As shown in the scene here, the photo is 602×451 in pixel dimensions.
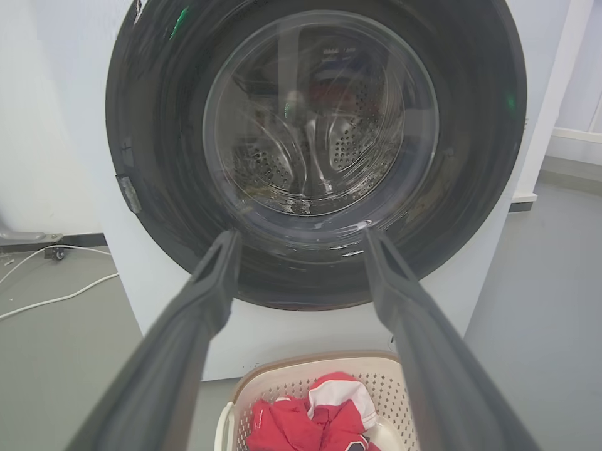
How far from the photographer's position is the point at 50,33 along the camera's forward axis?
1.003ft

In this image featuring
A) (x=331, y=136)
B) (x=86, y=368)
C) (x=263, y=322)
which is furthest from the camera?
(x=86, y=368)

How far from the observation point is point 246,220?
0.449m

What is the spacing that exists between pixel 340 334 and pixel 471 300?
0.255 m

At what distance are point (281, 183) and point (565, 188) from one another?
1561mm

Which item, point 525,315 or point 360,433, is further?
point 525,315

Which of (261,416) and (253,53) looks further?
(261,416)

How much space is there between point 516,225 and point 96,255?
150.6 cm

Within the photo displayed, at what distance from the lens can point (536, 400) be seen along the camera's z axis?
1.861ft

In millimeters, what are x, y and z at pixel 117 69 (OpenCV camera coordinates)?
(-184, -157, 307)

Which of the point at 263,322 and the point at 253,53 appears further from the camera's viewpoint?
the point at 263,322

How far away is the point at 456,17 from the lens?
0.302 metres

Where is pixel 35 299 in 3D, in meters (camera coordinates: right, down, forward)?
(-0.748, 0.210, 0.877)

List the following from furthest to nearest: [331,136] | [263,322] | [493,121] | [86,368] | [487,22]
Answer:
1. [86,368]
2. [263,322]
3. [331,136]
4. [493,121]
5. [487,22]

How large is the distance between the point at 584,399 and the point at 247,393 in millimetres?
652

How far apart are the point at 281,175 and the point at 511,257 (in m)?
0.882

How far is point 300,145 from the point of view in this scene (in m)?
0.436

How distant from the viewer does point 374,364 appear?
20.11 inches

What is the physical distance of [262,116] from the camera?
0.405 meters

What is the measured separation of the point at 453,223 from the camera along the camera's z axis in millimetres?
424

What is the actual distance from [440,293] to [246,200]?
377mm

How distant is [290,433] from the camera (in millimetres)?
435

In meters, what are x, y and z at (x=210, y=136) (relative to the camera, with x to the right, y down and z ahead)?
(-0.114, -0.112, 0.389)
